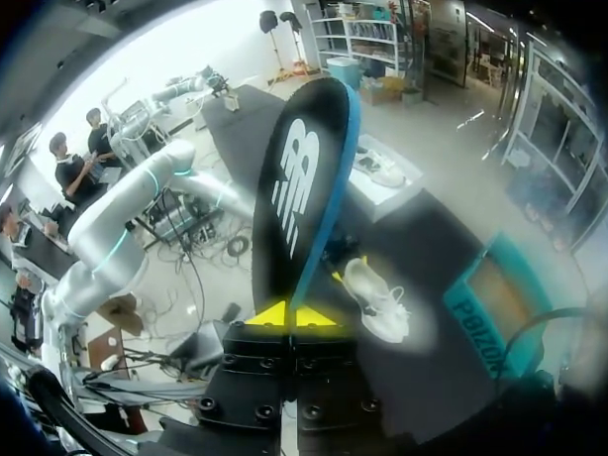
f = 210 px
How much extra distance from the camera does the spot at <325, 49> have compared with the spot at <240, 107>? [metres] 1.92 m
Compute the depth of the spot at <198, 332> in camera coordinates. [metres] 1.04 m
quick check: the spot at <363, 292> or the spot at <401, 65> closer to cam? the spot at <363, 292>
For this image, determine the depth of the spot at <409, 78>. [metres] 2.46 m
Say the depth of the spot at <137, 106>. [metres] 2.28 m
